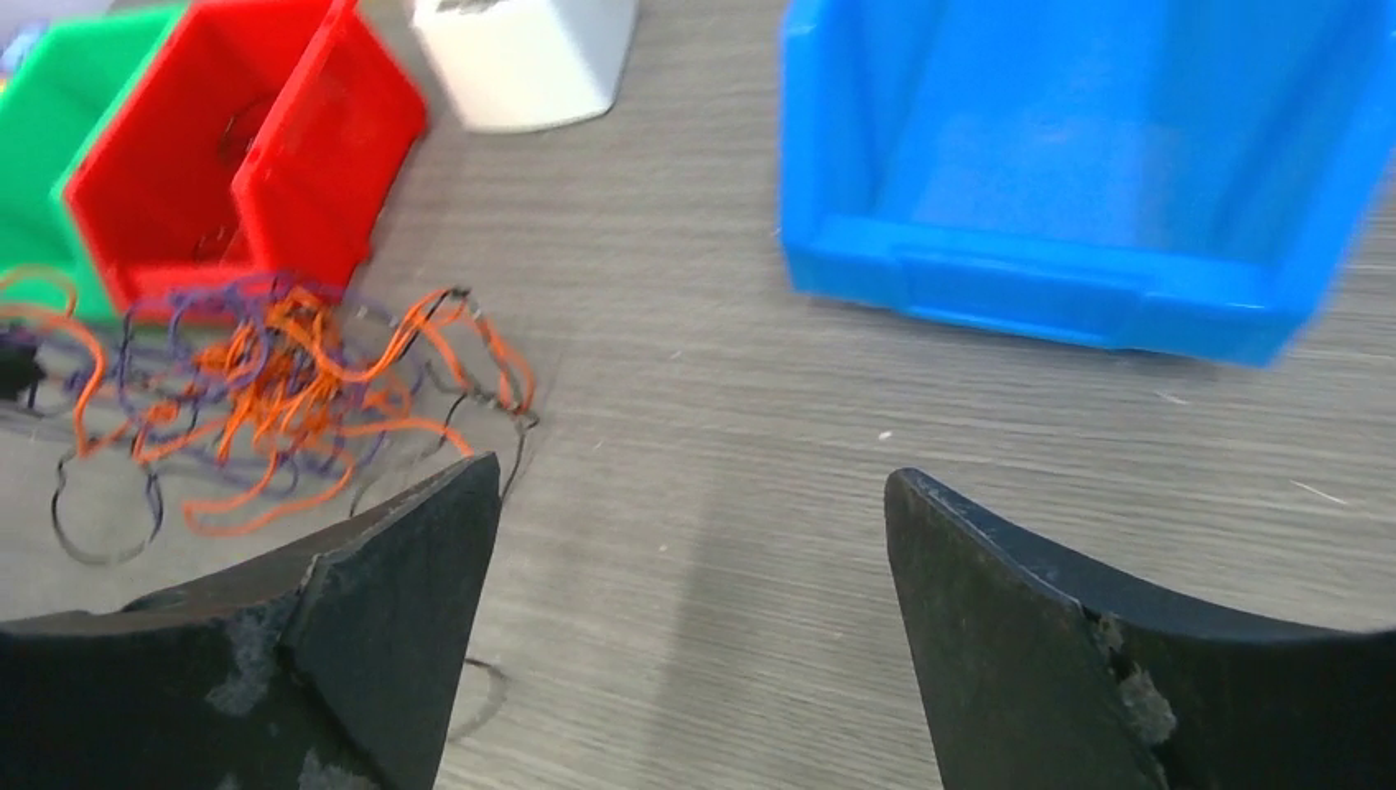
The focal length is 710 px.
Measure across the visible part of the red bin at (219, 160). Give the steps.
True size ~ 14.4 cm
Opposite edges: (137, 86), (369, 245)
Size in pixels = sqrt((369 - 137)**2 + (245 - 86)**2) = 281 px
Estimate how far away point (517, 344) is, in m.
0.327
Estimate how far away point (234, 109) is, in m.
0.411
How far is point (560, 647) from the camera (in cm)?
26.0
